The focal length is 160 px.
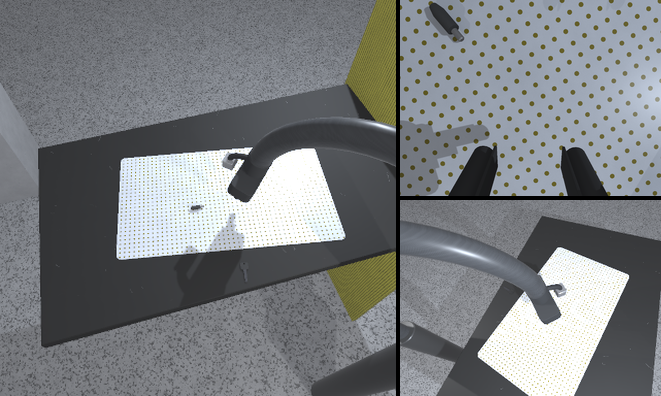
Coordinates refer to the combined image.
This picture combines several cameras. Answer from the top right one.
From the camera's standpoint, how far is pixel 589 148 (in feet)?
0.483

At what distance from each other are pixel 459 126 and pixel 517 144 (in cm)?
5.4

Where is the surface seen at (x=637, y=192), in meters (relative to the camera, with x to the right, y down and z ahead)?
(0.099, 0.087, 0.150)

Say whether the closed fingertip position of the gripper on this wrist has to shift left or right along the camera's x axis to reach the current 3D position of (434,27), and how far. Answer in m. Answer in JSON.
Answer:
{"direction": "left", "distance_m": 0.083}

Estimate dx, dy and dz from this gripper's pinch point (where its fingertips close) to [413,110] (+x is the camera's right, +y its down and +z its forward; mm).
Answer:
(-102, -20, 56)

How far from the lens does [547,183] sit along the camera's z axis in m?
0.148

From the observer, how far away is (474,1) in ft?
0.460

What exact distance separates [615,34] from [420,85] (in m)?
0.177

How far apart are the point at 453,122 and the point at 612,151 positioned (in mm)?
145

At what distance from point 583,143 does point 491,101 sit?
91 millimetres

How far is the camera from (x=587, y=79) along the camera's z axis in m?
0.145

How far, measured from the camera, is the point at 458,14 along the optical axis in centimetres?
14.1

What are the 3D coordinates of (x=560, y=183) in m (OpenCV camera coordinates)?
(0.027, 0.077, 0.148)

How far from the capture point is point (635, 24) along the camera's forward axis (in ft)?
0.471

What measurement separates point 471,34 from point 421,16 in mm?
46

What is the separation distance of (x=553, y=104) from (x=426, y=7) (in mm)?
138

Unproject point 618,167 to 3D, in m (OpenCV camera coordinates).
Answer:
(0.080, 0.063, 0.148)

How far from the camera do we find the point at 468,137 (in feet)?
0.475

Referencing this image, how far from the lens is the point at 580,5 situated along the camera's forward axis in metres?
0.142

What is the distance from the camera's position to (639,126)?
147 mm

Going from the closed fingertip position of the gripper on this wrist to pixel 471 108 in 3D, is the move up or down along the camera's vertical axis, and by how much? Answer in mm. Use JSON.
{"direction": "up", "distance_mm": 22}

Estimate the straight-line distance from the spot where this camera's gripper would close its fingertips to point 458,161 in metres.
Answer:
0.090
